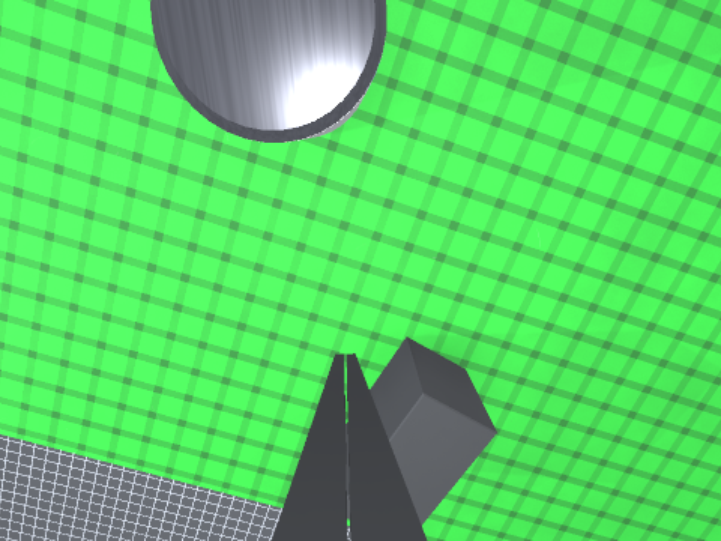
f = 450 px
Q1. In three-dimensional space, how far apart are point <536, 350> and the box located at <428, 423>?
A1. 106 millimetres.

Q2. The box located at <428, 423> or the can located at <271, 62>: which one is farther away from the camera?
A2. The box.

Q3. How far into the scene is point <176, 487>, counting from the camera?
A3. 1249 millimetres.

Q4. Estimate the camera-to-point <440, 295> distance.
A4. 283 millimetres.

